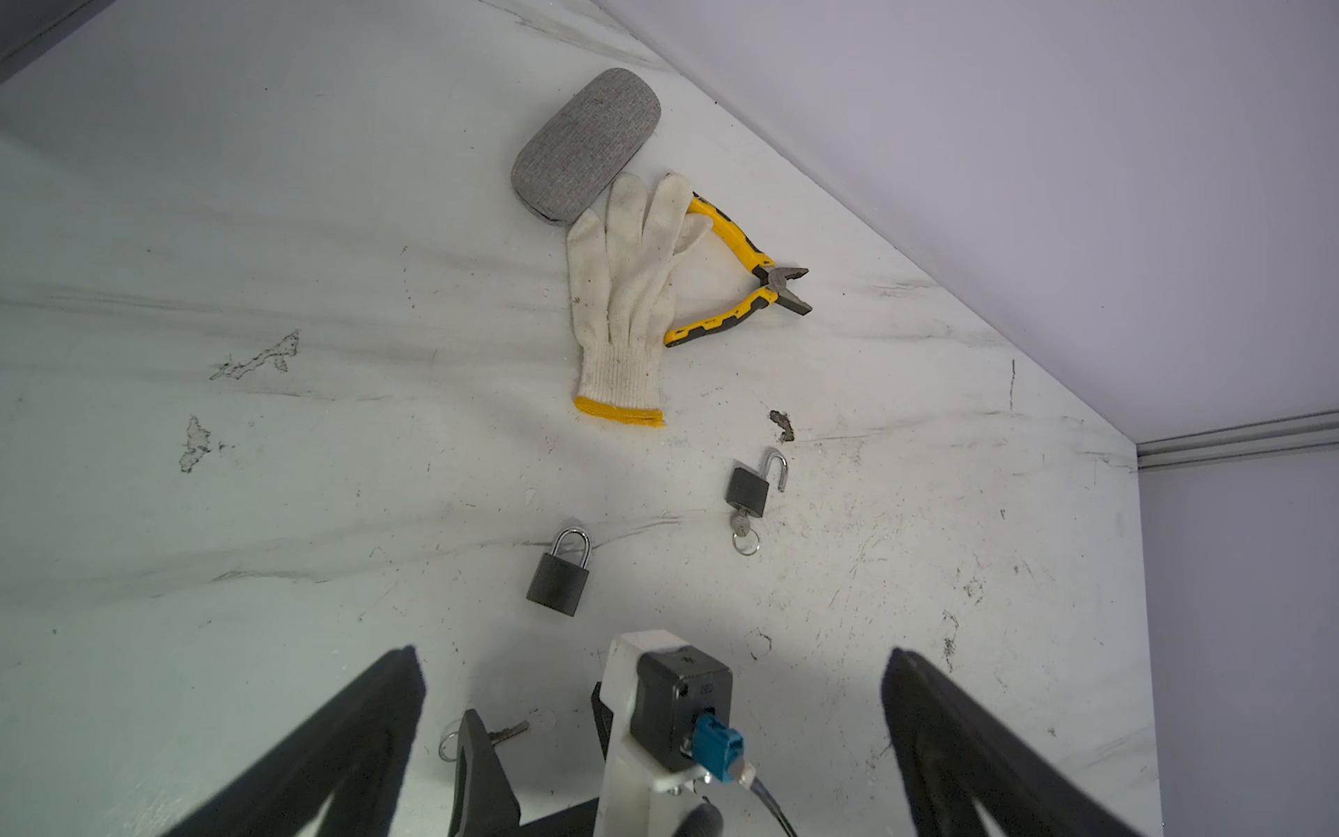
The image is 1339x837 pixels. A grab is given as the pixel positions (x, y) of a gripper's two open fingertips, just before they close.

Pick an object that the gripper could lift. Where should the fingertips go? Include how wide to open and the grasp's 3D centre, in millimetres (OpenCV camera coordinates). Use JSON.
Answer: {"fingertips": [[525, 550], [598, 582]], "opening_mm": 54, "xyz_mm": [-63, 95, 312]}

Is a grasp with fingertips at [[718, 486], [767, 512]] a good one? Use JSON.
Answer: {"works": true}

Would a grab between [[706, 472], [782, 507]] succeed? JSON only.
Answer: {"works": true}

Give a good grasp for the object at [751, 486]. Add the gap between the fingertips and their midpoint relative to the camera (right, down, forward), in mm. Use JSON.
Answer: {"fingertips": [[716, 480], [771, 506]], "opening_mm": 54, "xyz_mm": [70, 62, 383]}

